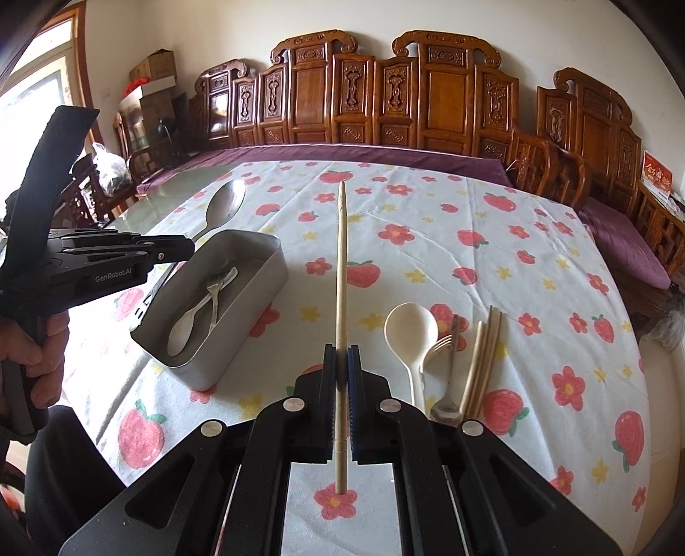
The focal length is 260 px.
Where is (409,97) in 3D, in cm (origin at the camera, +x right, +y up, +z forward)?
(32.2, 90.8, 97.9)

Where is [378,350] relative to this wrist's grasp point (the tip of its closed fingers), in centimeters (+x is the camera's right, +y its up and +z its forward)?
(3.8, -2.7, 13.8)

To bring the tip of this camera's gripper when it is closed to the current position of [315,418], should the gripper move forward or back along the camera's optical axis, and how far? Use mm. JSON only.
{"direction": "back", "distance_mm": 52}

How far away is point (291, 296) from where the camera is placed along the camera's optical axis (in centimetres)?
32.9

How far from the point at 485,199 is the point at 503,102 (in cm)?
85.7

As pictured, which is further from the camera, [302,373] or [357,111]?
[357,111]

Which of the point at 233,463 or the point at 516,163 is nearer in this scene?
the point at 233,463

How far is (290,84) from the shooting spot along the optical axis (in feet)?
3.710

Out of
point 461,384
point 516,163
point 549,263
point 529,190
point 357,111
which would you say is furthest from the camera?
point 357,111

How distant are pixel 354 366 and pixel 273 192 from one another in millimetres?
547

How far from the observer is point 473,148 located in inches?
39.06

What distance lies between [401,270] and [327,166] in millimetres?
445

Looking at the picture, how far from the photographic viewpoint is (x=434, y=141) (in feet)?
3.460

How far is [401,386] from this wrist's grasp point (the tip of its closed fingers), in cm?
13.3

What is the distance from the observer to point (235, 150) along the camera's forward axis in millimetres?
1384

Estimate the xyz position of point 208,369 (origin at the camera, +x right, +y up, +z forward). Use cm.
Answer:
(-13.0, -7.9, 22.8)

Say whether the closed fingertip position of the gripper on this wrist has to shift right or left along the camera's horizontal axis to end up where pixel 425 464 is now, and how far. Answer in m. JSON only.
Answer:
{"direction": "right", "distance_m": 0.020}

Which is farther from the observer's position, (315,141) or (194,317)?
(315,141)

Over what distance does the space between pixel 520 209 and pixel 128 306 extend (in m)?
0.787

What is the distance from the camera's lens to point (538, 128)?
0.789 m

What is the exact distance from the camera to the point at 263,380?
250 mm

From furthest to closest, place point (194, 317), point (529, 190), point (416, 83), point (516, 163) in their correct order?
point (416, 83), point (516, 163), point (529, 190), point (194, 317)

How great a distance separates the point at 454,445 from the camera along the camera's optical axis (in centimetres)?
6.5

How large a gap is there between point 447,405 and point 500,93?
51.91 inches

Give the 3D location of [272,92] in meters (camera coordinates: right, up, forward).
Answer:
(-0.402, 1.145, 1.187)

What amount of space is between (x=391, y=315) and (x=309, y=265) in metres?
0.152

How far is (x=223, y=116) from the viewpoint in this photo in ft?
4.481
